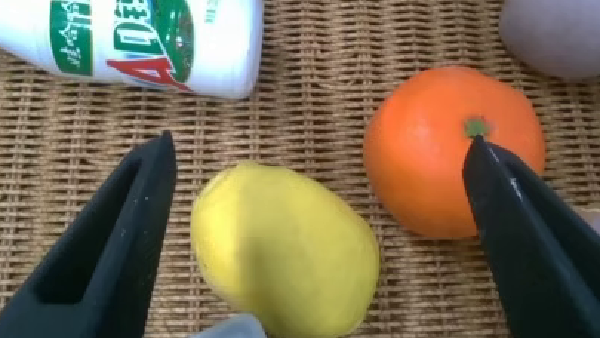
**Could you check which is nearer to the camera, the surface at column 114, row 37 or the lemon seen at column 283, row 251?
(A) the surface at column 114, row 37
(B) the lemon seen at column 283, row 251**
(B) the lemon seen at column 283, row 251

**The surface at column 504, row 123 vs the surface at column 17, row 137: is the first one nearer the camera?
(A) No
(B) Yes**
(B) Yes

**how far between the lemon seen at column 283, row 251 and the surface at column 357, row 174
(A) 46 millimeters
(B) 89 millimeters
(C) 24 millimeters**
(B) 89 millimeters

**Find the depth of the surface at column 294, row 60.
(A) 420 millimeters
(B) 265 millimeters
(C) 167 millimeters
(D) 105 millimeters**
(B) 265 millimeters

